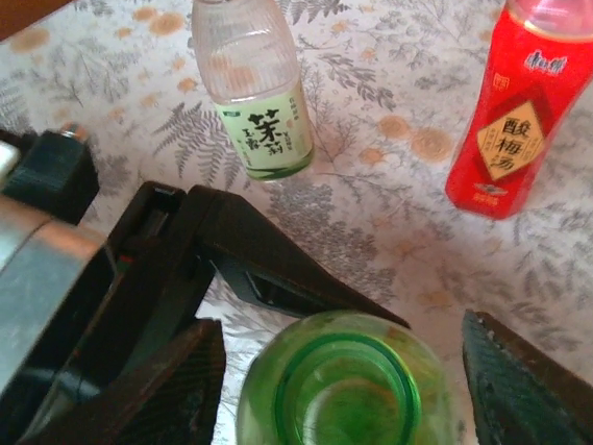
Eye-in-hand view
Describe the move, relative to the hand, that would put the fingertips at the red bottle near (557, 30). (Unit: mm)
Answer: 98 mm to the right, then 58 mm up, then 125 mm forward.
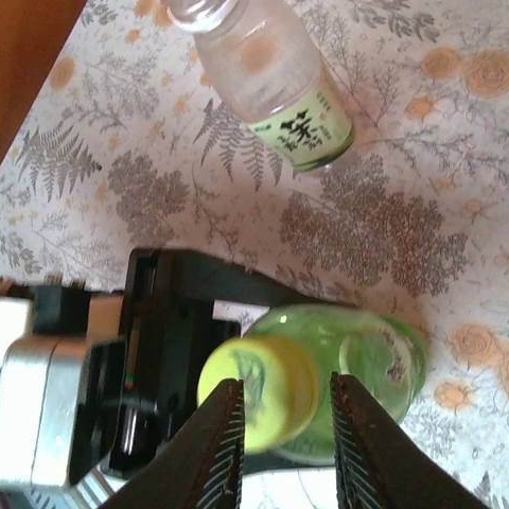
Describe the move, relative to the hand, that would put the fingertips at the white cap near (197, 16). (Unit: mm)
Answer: 39 mm to the left, then 86 mm up, then 144 mm forward.
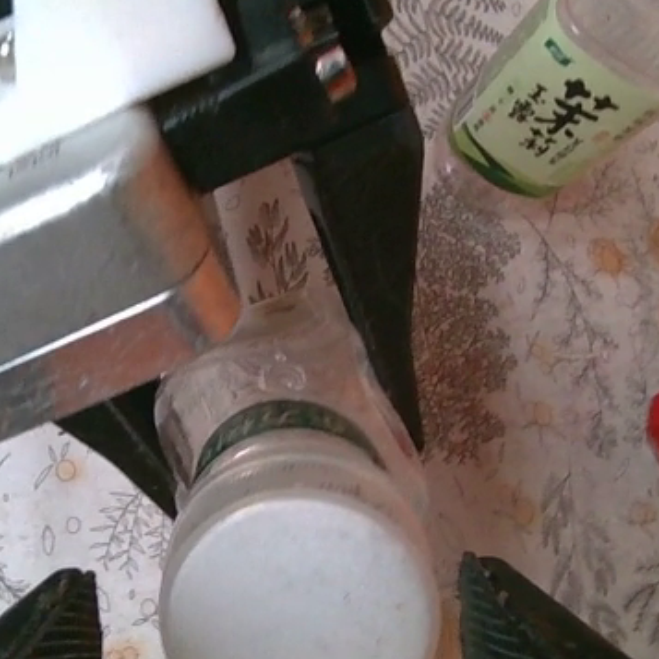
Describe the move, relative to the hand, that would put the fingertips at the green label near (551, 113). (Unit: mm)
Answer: 106 mm to the right, then 31 mm up, then 213 mm forward.
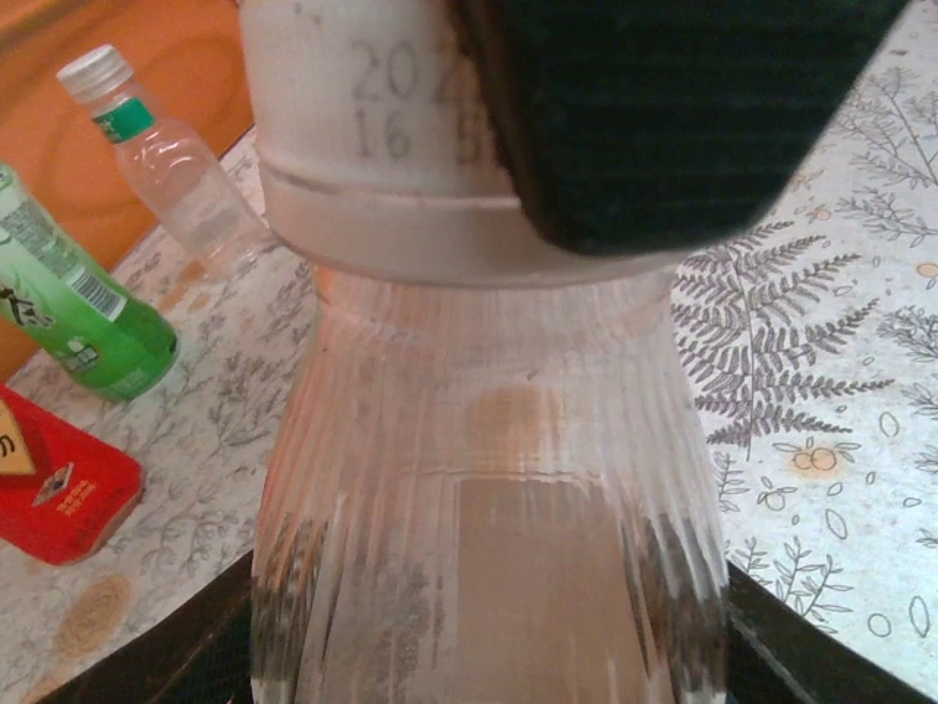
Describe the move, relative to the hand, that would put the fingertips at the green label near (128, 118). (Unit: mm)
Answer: 226 mm to the left, then 44 mm up, then 322 mm forward.
